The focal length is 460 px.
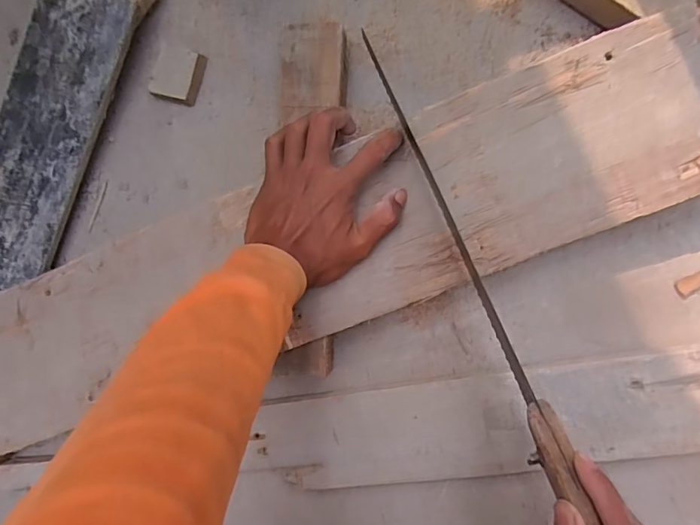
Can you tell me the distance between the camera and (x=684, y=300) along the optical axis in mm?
391

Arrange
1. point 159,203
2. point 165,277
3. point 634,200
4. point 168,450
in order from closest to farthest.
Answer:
point 168,450, point 634,200, point 165,277, point 159,203

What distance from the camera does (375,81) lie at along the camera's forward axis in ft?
1.44

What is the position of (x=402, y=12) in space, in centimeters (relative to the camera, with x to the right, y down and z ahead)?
(5.0, -24.0, 43.8)

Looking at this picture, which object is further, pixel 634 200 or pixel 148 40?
pixel 148 40

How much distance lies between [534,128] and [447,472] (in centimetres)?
29.7

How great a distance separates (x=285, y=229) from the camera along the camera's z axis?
13.90 inches

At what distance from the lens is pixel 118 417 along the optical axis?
184 millimetres

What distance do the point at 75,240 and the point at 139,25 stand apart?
226 mm

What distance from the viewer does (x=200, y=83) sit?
0.46 metres

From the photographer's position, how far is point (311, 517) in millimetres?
420

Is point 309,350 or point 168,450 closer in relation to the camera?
point 168,450

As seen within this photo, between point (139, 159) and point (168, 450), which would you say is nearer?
point (168, 450)

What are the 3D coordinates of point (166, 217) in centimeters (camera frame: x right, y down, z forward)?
(-16.4, -4.0, 40.8)

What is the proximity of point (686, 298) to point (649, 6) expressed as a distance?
0.24 metres

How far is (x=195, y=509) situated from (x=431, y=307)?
0.945 ft

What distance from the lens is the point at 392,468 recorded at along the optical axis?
1.318 ft

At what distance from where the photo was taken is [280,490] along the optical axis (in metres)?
0.42

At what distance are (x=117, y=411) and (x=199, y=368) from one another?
0.04 metres

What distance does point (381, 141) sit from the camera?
0.35 m

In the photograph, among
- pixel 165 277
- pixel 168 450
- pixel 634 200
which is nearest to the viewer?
pixel 168 450

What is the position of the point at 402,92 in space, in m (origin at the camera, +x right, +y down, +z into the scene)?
(0.050, -0.163, 0.435)

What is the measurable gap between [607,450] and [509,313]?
5.20 inches
